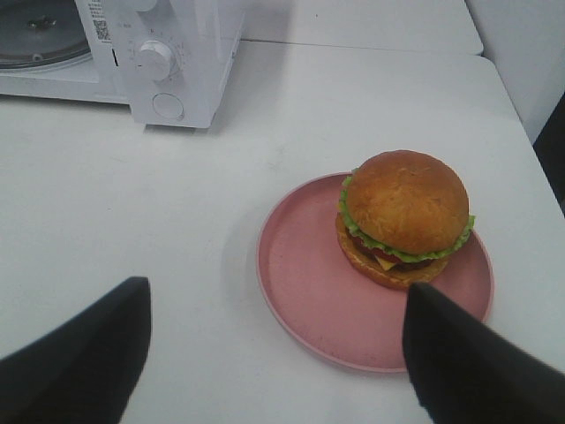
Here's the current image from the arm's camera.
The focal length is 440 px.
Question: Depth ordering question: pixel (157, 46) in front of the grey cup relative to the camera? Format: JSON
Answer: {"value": null}

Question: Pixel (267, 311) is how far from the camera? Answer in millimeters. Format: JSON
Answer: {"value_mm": 381}

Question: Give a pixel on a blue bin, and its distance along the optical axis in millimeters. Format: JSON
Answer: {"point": null, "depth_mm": null}

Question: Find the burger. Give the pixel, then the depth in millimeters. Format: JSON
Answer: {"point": [403, 218], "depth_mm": 329}

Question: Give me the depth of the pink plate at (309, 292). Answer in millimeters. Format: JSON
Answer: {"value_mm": 386}

